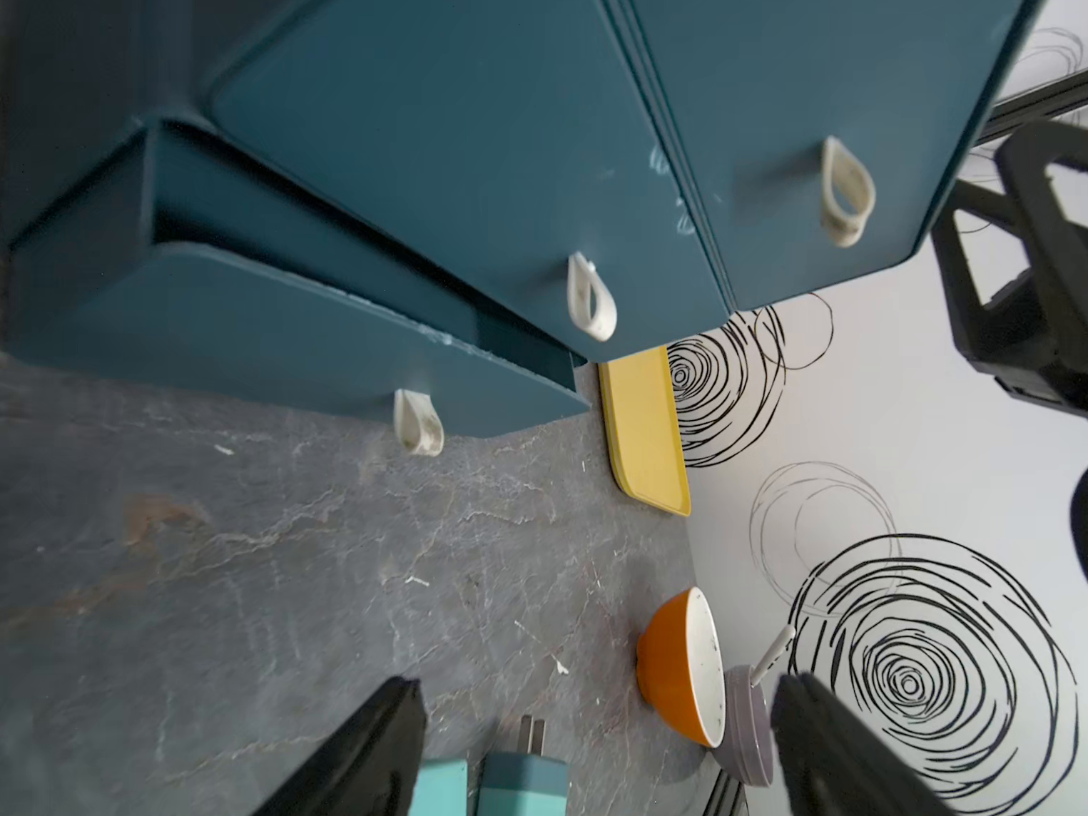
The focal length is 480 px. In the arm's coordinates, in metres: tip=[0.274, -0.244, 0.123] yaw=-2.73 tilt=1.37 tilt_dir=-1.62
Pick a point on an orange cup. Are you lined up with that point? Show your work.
Orange cup: pixel (680, 678)
Going straight down, the gripper lands at: (220, 718)
Gap right in the image ≈ 0.302 m
Gap up in the image ≈ 0.045 m
Image right, in the arm's axes = (cos(yaw), sin(yaw)) = (cos(-2.73), sin(-2.73)) = (-0.916, -0.400)
Image up, in the arm's axes = (-sin(yaw), cos(yaw)) = (0.400, -0.916)
Move = gap right × image right + gap up × image up = 0.302 × (-0.916, -0.400) + 0.045 × (0.400, -0.916) = (-0.259, -0.162) m
New position = tip + move = (0.274, -0.244) + (-0.259, -0.162) = (0.015, -0.406) m
Distance to move = √((-0.259)² + (-0.162)²) = 0.305 m
Lined up (within 0.02 m)? 0.305 ≥ 0.02, so no
